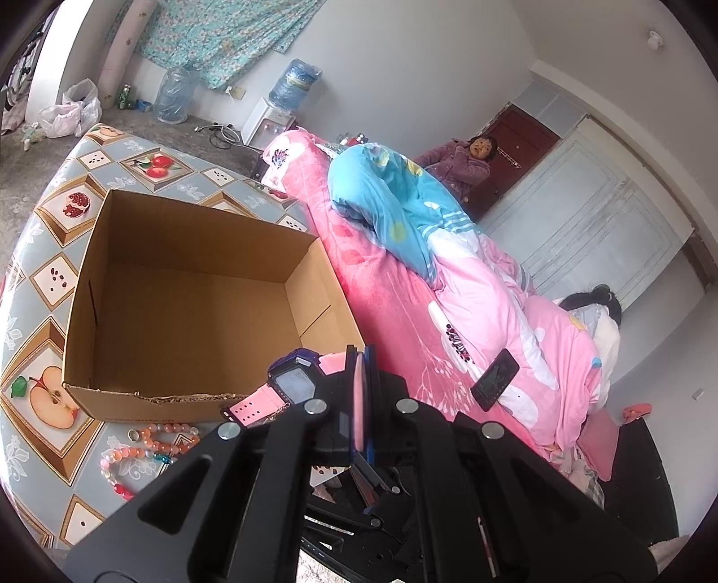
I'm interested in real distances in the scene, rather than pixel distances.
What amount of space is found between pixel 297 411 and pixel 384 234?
615 mm

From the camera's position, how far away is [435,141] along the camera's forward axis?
8.539ft

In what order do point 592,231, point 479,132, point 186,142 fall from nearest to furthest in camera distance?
point 186,142, point 592,231, point 479,132

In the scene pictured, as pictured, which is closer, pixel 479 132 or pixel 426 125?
pixel 426 125

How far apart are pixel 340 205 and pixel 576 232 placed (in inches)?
103.85

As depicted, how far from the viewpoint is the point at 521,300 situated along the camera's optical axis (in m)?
1.16

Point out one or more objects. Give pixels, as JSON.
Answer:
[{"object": "bench", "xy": [54, 278]}]

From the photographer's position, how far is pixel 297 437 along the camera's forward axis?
0.210 feet

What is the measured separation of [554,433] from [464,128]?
3.06 m

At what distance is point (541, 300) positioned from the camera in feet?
2.91

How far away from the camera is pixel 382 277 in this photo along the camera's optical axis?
60.7cm

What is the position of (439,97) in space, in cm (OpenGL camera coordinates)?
(77.0, 184.6, -215.9)

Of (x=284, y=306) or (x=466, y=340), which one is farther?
(x=466, y=340)

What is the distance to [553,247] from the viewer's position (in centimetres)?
225.0

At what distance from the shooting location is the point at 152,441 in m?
0.18

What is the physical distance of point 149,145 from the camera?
1.379ft

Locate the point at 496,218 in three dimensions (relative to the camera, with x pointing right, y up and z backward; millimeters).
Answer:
(1478, 737, -2708)

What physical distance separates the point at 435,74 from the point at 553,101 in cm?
165.1
